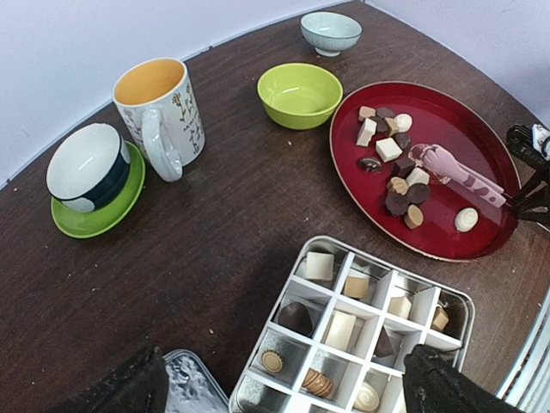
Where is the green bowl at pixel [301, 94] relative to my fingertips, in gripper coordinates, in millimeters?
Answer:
23 mm right, 84 mm up, 379 mm forward
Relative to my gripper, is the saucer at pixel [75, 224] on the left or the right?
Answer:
Left
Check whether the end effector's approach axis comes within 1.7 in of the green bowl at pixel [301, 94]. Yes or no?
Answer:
No
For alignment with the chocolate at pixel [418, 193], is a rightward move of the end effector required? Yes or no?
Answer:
Yes
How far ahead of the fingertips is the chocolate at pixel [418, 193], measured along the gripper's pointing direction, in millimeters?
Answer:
245 mm
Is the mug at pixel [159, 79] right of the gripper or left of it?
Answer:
Left
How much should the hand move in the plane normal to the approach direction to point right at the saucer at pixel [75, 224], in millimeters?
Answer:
270 mm left, 50 mm down
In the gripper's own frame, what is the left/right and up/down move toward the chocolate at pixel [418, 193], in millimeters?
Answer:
162 mm right, 23 mm down
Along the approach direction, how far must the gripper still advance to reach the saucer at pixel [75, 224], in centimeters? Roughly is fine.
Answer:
21 cm
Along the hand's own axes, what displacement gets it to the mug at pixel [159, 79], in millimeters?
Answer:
151 mm left, 111 mm up, 274 mm forward
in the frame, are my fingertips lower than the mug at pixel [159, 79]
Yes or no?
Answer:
Yes
